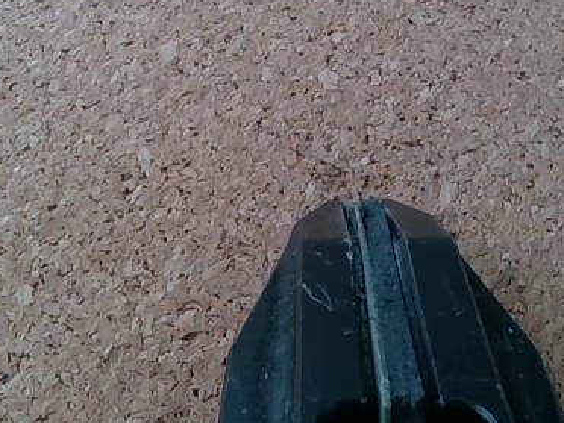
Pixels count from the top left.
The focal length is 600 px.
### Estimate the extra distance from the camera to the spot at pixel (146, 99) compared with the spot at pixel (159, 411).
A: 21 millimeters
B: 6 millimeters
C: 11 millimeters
A

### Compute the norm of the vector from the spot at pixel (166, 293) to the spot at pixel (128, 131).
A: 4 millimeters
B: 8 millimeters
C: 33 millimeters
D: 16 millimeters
C

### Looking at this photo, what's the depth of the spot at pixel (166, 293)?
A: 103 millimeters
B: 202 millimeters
A

